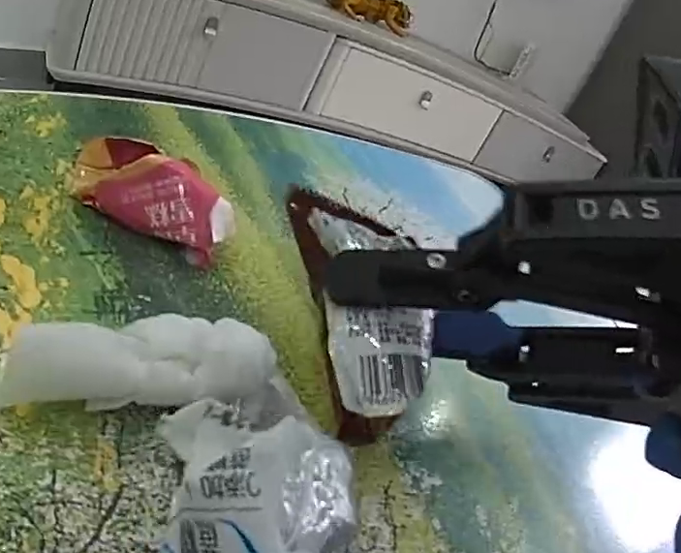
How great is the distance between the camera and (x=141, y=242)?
22.7 centimetres

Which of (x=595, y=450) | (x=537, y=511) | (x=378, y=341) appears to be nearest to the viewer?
(x=378, y=341)

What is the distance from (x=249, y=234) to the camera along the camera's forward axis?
265mm

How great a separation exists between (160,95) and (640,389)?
4.419 ft

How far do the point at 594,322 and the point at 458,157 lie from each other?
4.956 feet

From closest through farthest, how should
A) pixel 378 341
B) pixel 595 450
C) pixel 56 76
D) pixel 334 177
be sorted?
pixel 378 341 → pixel 595 450 → pixel 334 177 → pixel 56 76

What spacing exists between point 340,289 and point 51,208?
127mm

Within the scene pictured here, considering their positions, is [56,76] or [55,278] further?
[56,76]

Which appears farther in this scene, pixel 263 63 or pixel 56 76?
pixel 263 63

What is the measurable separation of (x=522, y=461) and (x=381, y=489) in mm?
78

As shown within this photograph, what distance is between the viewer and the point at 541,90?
2.143m

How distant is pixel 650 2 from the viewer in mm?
1916

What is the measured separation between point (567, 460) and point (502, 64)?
6.611ft

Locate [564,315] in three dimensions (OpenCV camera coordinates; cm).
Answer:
(14.3, 1.9, 36.3)

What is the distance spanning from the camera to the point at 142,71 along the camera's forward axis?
125.8 centimetres

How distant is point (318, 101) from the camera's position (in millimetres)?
1520

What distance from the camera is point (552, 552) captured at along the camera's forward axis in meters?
0.195

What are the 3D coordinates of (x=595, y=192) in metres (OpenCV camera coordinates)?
(0.060, -0.022, 0.132)

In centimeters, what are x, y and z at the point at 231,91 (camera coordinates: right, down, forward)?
(-24.8, -46.0, 139.4)

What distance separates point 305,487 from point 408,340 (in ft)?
0.262

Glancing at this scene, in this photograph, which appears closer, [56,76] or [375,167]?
[375,167]

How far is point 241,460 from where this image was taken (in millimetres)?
113

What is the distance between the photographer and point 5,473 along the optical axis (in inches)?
5.03
